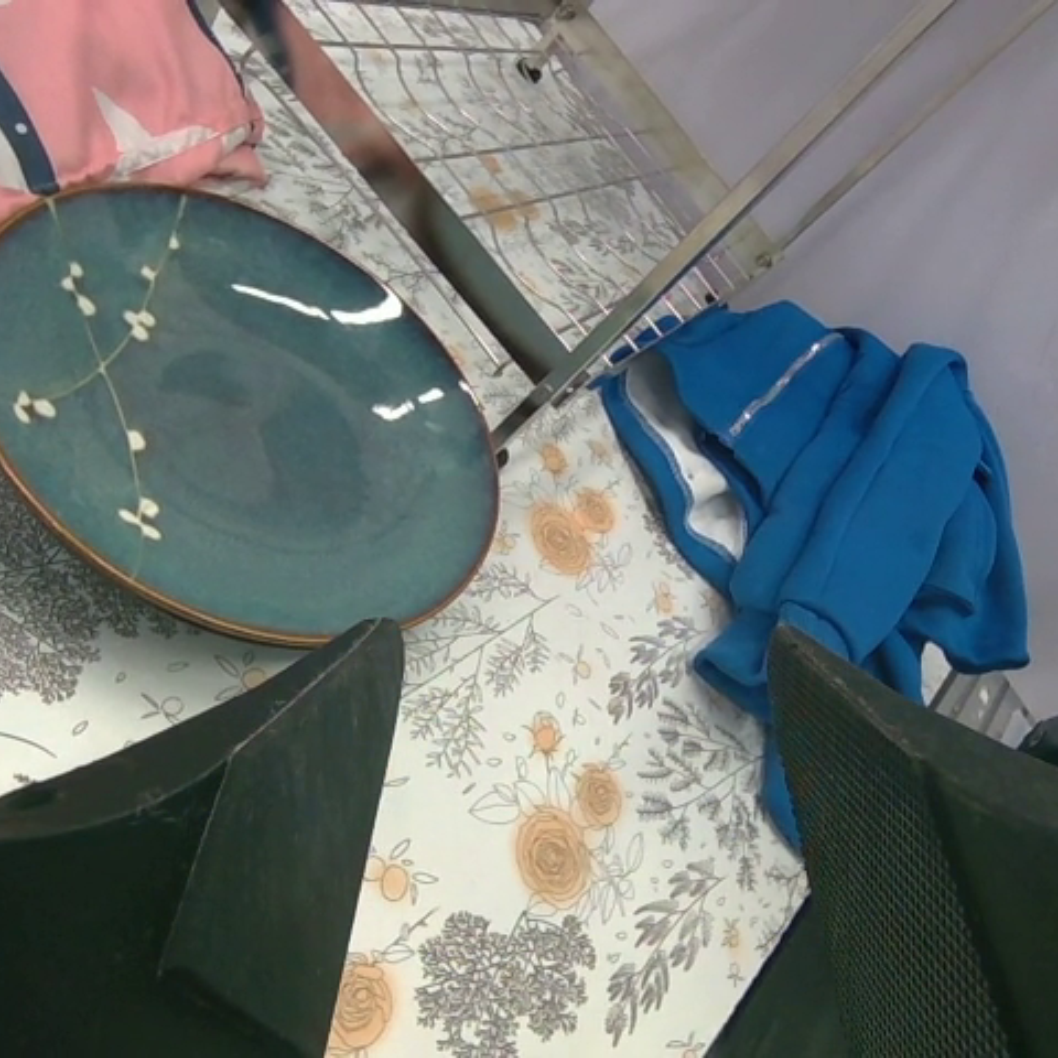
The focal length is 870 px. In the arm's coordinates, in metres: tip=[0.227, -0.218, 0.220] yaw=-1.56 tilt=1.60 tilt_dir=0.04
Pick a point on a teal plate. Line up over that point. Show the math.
Teal plate: at (210, 402)
Going straight down, the gripper lands at: (166, 927)
Offset right in the image ≈ -0.054 m (measured in the arm's xy plane; from this camera angle, the point appears right of the landing spot)
Offset up in the image ≈ 0.185 m
Image right, in the arm's axes = (cos(yaw), sin(yaw)) = (cos(-1.56), sin(-1.56)) = (0.011, -1.000)
Image up, in the arm's axes = (-sin(yaw), cos(yaw)) = (1.000, 0.011)
Move = offset right × image right + offset up × image up = -0.054 × (0.011, -1.000) + 0.185 × (1.000, 0.011) = (0.184, 0.056) m
New position = tip + move = (0.227, -0.218) + (0.184, 0.056) = (0.411, -0.162) m
Distance to move = √(0.184² + 0.056²) = 0.192 m
Lined up to begin with (within 0.02 m)? 0.192 ≥ 0.02, so no
